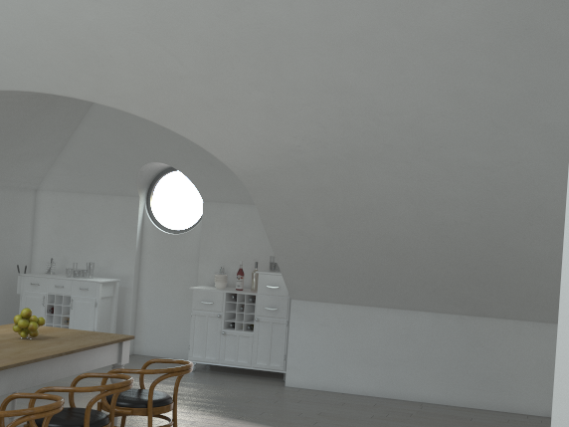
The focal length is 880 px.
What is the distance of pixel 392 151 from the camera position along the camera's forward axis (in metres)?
6.96

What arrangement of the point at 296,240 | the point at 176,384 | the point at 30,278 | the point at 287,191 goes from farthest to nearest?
1. the point at 30,278
2. the point at 296,240
3. the point at 287,191
4. the point at 176,384

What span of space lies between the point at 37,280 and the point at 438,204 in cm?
506

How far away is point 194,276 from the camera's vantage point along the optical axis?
34.4 ft

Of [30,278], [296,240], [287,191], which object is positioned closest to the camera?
[287,191]

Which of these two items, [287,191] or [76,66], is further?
[287,191]

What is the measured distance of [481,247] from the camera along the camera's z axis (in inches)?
302

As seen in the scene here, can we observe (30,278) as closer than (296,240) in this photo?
No

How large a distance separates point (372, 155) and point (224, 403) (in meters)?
2.81

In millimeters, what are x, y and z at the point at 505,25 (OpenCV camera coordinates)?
(1446, -1230, 5675)

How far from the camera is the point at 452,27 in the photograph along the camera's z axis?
5.80 metres

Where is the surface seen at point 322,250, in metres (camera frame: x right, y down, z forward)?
(0.36, 0.35, 8.34)

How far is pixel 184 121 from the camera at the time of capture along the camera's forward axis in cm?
731

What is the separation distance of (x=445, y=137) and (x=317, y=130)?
3.33 feet

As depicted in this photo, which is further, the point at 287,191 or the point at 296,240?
the point at 296,240

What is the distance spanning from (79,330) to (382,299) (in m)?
3.21

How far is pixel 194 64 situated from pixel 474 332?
393cm

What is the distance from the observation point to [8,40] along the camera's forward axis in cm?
705

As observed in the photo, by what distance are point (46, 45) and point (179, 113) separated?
3.71 ft

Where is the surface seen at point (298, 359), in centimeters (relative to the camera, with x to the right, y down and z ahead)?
(15, 152, 918)

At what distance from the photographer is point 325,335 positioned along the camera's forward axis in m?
9.09

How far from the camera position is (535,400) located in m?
8.42

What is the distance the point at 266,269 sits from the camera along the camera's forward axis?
33.0ft
